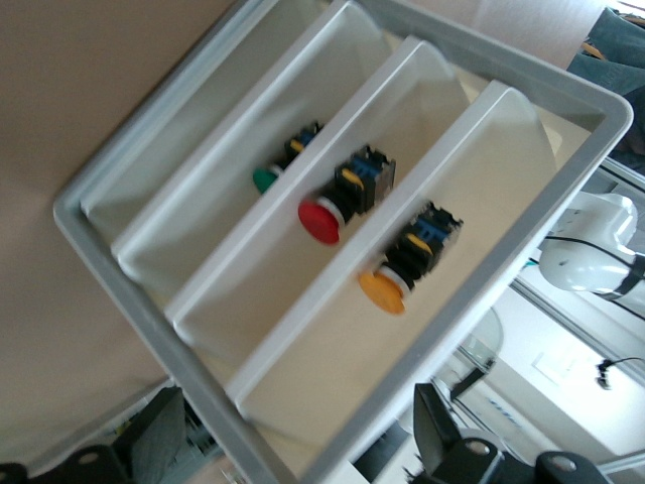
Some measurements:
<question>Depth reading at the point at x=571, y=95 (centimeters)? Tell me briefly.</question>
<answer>About 21.0 cm from the camera.</answer>
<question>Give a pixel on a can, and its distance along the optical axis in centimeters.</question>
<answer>There isn't a can in this view.</answer>
